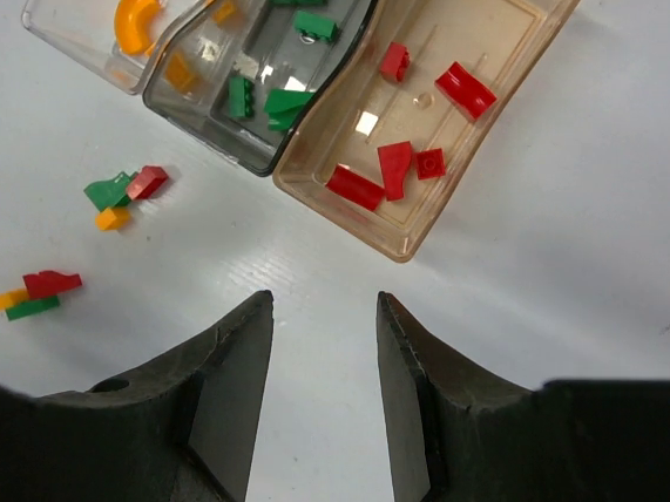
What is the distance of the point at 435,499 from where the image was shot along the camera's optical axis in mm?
68

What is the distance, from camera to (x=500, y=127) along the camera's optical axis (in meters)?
0.27

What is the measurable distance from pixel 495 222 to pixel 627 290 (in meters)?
0.09

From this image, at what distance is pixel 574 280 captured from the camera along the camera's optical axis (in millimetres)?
271

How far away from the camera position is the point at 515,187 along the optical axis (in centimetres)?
26.9

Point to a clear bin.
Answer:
(73, 15)

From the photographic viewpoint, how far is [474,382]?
0.08 metres

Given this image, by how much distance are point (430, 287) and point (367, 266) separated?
4.1cm

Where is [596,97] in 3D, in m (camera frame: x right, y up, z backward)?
(0.147, 0.086, -0.255)

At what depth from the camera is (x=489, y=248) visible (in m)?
0.28

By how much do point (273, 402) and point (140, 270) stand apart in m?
0.13

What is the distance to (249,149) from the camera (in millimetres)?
270

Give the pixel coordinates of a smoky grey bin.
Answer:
(207, 102)

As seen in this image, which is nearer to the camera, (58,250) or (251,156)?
(251,156)

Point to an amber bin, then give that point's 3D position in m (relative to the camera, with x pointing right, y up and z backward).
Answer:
(518, 51), at (0.104, 0.113, -0.257)

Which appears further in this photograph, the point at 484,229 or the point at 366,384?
the point at 366,384

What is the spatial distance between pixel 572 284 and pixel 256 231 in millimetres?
198

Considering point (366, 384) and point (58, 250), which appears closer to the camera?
point (366, 384)

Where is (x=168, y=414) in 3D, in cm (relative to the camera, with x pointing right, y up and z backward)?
(-2.2, -2.2, -6.2)

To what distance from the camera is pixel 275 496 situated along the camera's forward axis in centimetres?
32.9
